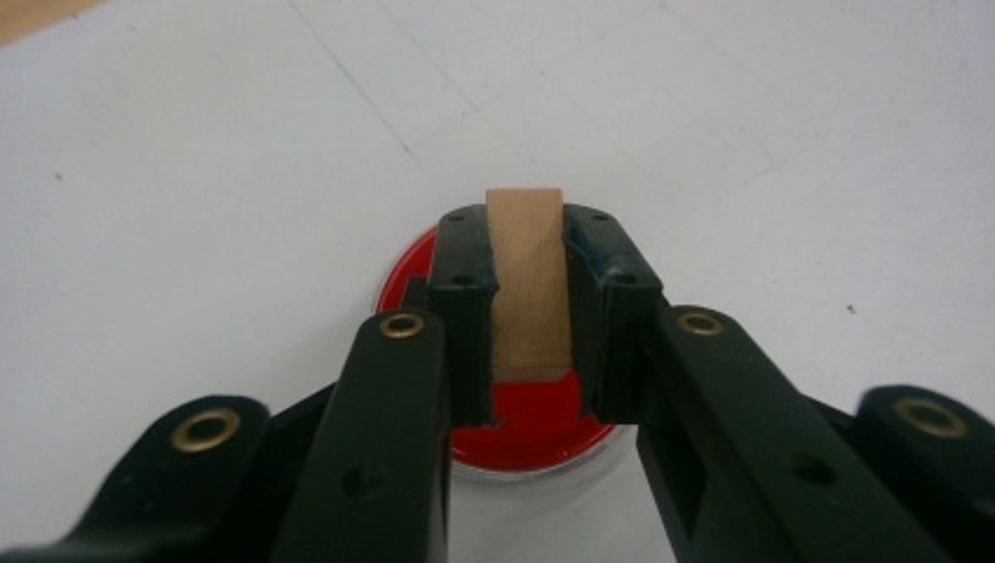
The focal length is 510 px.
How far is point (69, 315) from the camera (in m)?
0.165
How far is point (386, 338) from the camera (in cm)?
7.4
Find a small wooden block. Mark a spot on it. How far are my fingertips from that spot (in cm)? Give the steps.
Where the fingertips would meet: at (520, 259), depth ≈ 10.8 cm
Small wooden block: at (529, 282), depth ≈ 10.5 cm
Forward = object depth − fingertip depth = 10.5 − 10.8 = -0.3 cm
Right of the fingertips ≈ 0.2 cm
Down from the fingertips ≈ 0.5 cm
Total distance = √(forward² + right² + down²) = √((-0.3)² + 0.2² + 0.5²) = 0.6 cm
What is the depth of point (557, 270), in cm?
10.6
